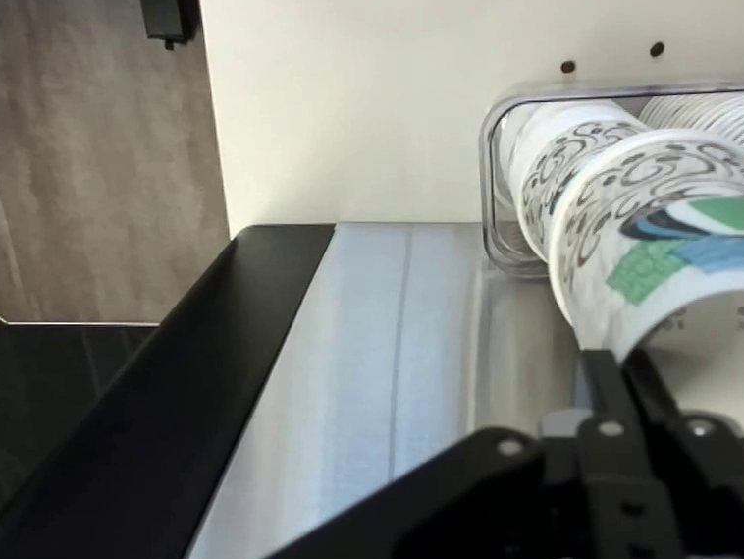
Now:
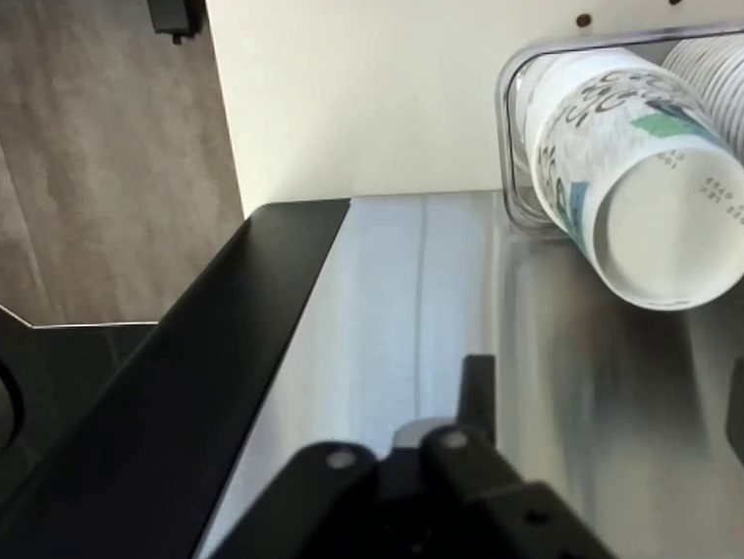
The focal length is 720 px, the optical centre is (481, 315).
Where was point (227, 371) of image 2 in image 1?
[208, 399]
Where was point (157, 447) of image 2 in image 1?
[138, 474]
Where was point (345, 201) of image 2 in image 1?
[330, 227]
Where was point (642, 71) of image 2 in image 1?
[621, 124]
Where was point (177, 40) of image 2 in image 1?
[169, 46]
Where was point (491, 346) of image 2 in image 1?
[468, 383]
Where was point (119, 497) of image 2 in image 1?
[99, 523]
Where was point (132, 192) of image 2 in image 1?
[116, 193]
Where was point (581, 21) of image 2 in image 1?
[566, 67]
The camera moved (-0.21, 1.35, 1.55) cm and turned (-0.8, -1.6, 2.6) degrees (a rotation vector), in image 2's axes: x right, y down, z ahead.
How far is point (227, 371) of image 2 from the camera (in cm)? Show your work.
Same point in image 1: (208, 399)
Lens distortion: small
Corrected for the turn = (208, 399) rotated by (0.8, 1.6, -2.6) degrees = (235, 400)
Disparity in y = 400 − 371 = 29 px
Pixels from centre = 400 − 315 = 85 px
Depth = (focal length × move down − pixels from centre × move ahead) ÷ disparity = (720 × 1.35 − 85 × 1.55) ÷ 29 = (972 − 131.75) ÷ 29 = 840.25 ÷ 29 = 29.0 cm
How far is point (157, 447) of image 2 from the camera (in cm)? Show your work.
Same point in image 1: (138, 474)
Lens distortion: small
Corrected for the turn = (138, 474) rotated by (0.8, 1.6, -2.6) degrees = (171, 476)
Disparity in y = 476 − 447 = 29 px
Pixels from centre = 476 − 315 = 161 px
Depth = (focal length × move down − pixels from centre × move ahead) ÷ disparity = (720 × 1.35 − 161 × 1.55) ÷ 29 = (972 − 249.55) ÷ 29 = 722.45 ÷ 29 = 24.9 cm
